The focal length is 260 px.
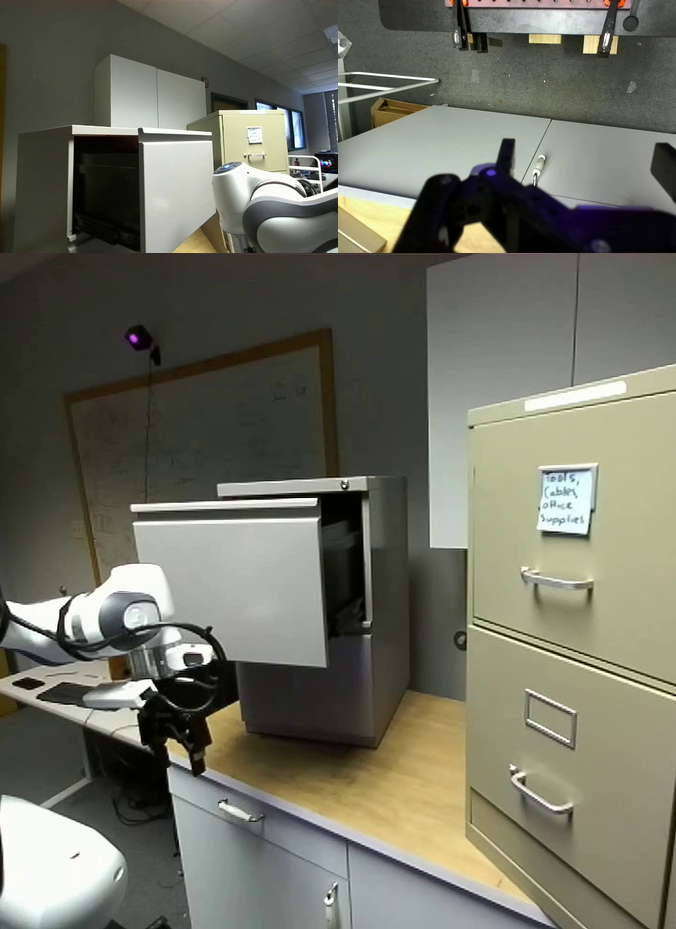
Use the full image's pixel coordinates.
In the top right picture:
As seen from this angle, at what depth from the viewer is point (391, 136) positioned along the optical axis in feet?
2.551

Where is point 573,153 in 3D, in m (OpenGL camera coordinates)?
(0.183, -0.075, -0.699)

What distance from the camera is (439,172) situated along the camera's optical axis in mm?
581

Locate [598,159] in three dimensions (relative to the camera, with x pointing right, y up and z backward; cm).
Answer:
(24.3, -8.9, -66.8)

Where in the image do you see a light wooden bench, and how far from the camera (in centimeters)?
[370,209], 47.0 centimeters

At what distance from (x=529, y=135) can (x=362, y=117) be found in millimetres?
903

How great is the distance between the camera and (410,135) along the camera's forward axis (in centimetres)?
79.4

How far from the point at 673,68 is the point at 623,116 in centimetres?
24.5

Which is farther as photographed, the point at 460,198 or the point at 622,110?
the point at 622,110

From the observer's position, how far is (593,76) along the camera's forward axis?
98.5cm

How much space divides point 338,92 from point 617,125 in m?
1.211

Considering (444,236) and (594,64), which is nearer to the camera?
(444,236)

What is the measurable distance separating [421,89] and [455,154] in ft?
2.122

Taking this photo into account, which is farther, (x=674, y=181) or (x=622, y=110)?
(x=622, y=110)

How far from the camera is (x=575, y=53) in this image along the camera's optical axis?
98.2 cm

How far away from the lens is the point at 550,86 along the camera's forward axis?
3.418 ft

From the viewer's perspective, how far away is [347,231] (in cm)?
46.0

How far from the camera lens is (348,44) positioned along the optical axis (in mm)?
1258
